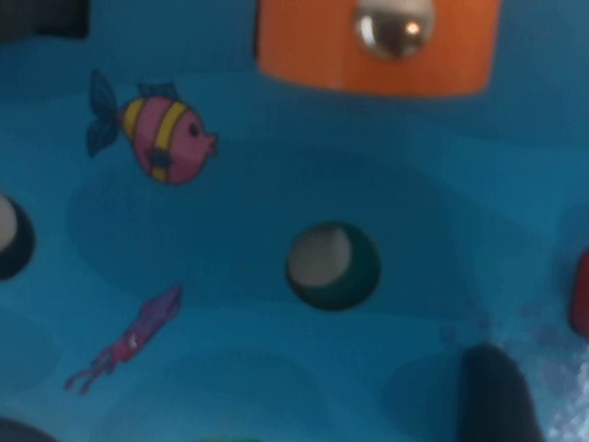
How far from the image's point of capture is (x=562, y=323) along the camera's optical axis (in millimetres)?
111

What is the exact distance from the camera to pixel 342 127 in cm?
10.5

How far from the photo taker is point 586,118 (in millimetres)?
102

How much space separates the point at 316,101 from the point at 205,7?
0.65 inches

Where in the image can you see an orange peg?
(382, 13)

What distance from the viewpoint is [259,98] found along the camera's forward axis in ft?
0.342

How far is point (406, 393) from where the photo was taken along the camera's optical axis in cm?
11.6

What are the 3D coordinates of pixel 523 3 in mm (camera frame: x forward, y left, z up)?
(98, -26, 25)

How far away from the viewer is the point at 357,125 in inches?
4.12

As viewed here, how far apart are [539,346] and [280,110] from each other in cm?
4.6

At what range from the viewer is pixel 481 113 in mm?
103

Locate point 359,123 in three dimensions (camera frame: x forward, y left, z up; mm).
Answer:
(104, -8, 12)

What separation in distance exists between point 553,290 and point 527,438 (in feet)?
0.096

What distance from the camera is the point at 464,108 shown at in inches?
4.05
